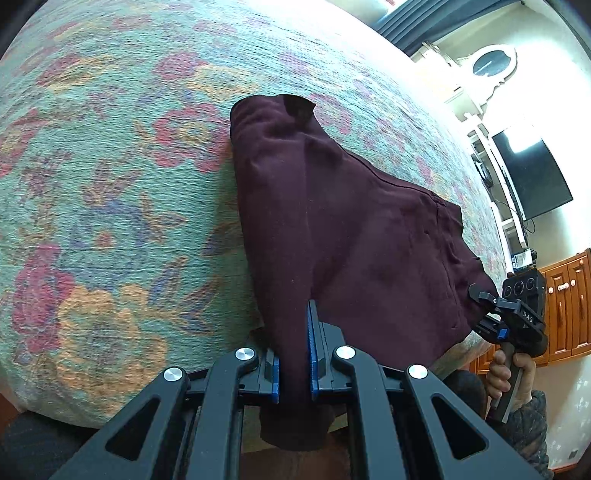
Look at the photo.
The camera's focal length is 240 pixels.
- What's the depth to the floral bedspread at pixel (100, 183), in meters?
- The depth is 0.110 meters.
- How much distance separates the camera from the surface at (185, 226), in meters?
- Looks like 0.134 meters.
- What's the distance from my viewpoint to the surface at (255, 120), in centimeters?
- Roughly 14.4 centimeters from the viewpoint.
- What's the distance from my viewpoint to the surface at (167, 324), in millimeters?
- 111 millimeters or so.
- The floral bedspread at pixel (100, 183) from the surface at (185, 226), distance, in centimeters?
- Somewhere around 7.0 centimeters.
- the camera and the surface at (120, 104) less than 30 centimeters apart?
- yes
